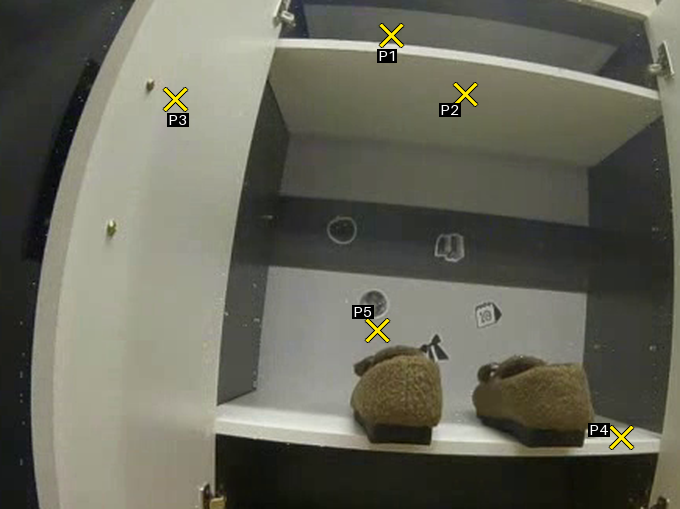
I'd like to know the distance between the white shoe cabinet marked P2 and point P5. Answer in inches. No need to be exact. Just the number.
15
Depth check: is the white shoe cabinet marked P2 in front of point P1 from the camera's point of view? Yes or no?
Yes
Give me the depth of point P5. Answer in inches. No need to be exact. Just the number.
27
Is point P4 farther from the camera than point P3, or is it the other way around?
point P4
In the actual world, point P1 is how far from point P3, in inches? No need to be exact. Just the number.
19
